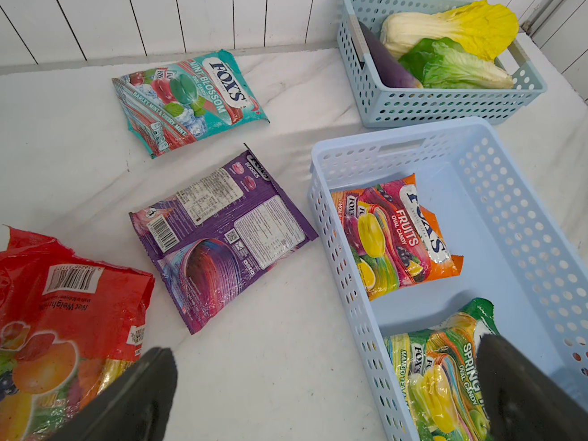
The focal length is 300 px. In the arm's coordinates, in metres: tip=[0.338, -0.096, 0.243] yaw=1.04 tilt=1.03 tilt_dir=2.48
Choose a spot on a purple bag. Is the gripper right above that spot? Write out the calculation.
Purple bag: at (221, 241)
Going straight down, the gripper lands at: (256, 372)
Error right in the image ≈ -0.048 m
Error up in the image ≈ 0.109 m
Image right, in the arm's axes = (cos(yaw), sin(yaw)) = (cos(1.04), sin(1.04)) = (0.506, 0.862)
Image up, in the arm's axes = (-sin(yaw), cos(yaw)) = (-0.862, 0.506)
Move = error right × image right + error up × image up = -0.048 × (0.506, 0.862) + 0.109 × (-0.862, 0.506) = (-0.118, 0.014) m
Target = tip + move = (0.338, -0.096) + (-0.118, 0.014) = (0.220, -0.082) m
Distance to move = √((-0.118)² + 0.014²) = 0.119 m
Lined up (within 0.02 m)? 0.119 ≥ 0.02, so no
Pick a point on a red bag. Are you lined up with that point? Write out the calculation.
Red bag: at (17, 325)
Going straight down, the gripper lands at: (256, 372)
Error right in the image ≈ -0.188 m
Error up in the image ≈ 0.028 m
Image right, in the arm's axes = (cos(yaw), sin(yaw)) = (cos(1.04), sin(1.04)) = (0.506, 0.862)
Image up, in the arm's axes = (-sin(yaw), cos(yaw)) = (-0.862, 0.506)
Move = error right × image right + error up × image up = -0.188 × (0.506, 0.862) + 0.028 × (-0.862, 0.506) = (-0.119, -0.148) m
Target = tip + move = (0.338, -0.096) + (-0.119, -0.148) = (0.219, -0.244) m
Distance to move = √((-0.119)² + (-0.148)²) = 0.190 m
Lined up (within 0.02 m)? 0.190 ≥ 0.02, so no
